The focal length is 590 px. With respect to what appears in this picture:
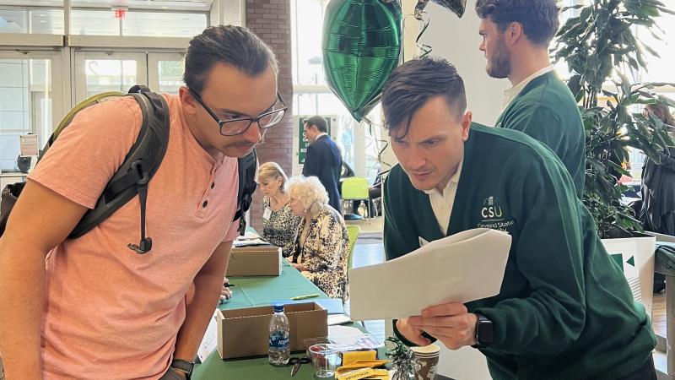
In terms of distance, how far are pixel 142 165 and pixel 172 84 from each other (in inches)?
315

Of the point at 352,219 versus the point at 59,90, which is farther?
the point at 352,219

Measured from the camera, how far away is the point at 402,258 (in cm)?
97

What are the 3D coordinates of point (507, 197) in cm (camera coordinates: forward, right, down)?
(117, 34, 1)

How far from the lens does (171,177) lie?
4.18 feet

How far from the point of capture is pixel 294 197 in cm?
377

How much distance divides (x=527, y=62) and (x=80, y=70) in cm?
827

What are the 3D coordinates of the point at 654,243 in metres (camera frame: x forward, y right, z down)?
(3.21, 1.72, 0.29)

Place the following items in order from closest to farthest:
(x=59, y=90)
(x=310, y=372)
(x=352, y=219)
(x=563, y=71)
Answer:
(x=310, y=372) → (x=563, y=71) → (x=59, y=90) → (x=352, y=219)

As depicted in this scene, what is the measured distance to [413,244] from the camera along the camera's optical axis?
1.35 meters

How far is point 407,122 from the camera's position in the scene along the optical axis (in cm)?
110

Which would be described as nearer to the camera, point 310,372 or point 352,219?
point 310,372

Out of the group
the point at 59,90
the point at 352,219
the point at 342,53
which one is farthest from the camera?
the point at 352,219

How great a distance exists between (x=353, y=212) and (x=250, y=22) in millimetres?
5223

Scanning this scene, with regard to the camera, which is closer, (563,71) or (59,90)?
(563,71)

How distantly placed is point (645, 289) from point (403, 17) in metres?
2.40

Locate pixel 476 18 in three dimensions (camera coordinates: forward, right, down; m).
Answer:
(2.23, 0.52, -0.65)

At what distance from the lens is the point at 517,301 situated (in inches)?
44.5

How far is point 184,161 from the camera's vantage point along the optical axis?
1.29 m

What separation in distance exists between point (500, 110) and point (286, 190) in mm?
2222

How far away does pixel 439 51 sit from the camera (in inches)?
86.9

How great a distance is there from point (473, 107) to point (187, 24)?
8.19 m

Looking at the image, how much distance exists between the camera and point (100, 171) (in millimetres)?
1144
